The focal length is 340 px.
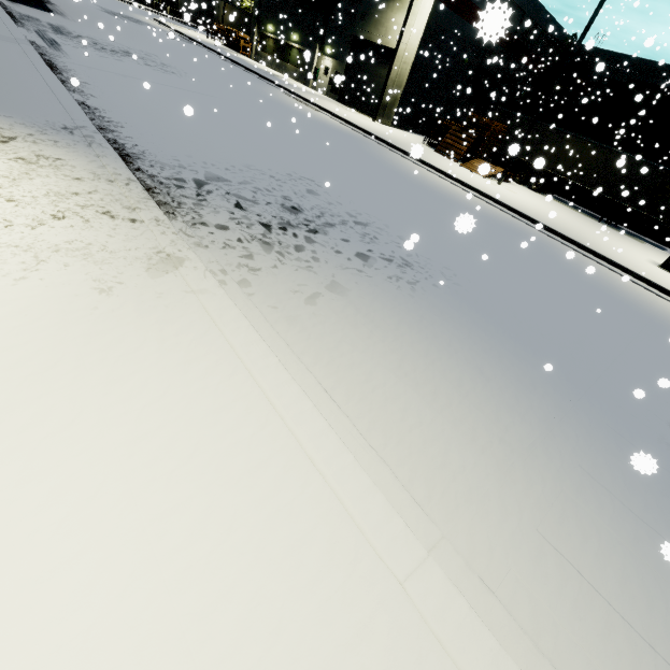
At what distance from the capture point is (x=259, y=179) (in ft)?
29.3

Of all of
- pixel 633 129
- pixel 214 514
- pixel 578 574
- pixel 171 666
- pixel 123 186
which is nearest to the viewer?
pixel 171 666

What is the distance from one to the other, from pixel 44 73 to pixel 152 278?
386 inches

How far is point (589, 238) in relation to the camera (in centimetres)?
1563

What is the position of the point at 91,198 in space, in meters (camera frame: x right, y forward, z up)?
(-3.60, 5.17, 2.02)

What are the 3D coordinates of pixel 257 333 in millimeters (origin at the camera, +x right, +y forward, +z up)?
(-869, 3886, 9)

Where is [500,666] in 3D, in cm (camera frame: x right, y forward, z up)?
(106, 216, -211)

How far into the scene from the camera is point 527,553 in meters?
3.13

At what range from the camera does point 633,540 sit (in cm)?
360

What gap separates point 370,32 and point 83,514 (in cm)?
3451

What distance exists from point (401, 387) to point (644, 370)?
615 cm

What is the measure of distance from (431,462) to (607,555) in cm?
188

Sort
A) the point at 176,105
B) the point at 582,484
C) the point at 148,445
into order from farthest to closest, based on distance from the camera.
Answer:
the point at 176,105 → the point at 582,484 → the point at 148,445

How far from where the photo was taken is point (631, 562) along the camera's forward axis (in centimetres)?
338

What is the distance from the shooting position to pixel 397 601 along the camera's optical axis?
7.53 ft

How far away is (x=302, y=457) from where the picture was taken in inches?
115

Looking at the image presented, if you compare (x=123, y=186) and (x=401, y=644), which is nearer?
(x=401, y=644)

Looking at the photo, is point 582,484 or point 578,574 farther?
point 582,484

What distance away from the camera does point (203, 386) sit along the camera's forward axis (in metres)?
3.16

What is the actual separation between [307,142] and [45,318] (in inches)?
532

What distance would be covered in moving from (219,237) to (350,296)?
2.47 m

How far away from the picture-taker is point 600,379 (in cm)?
617

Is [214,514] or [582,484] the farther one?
[582,484]
